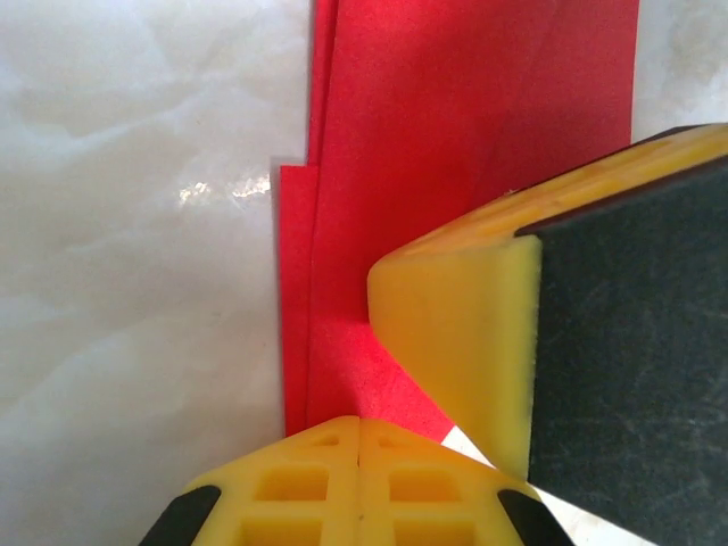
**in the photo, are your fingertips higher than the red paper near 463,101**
No

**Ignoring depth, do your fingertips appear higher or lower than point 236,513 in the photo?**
Higher

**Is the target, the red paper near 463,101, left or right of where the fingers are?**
Right

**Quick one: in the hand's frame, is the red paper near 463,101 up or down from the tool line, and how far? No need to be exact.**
Up: 64 mm

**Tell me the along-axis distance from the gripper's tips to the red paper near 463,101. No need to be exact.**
32 mm

